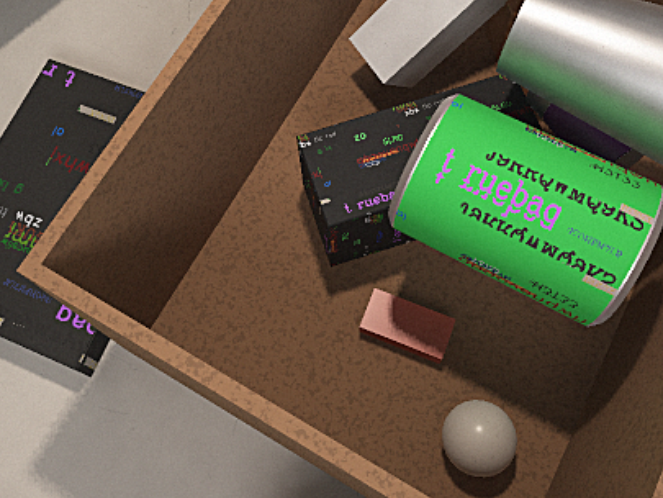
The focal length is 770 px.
1. Answer this for the image: the cup @ <634, 67> closer to the camera than the block @ <406, 325>? True or false?
true
2. ok so the surface at <243, 285> and the can @ <529, 210>, which one is further away from the camera in this shot
the surface at <243, 285>
3. Determine whether the surface at <12, 479> is positioned farther from the camera than the surface at <585, 466>. True or false?
true
4. need distance the can @ <529, 210> to the cup @ <634, 67>
8.0 cm
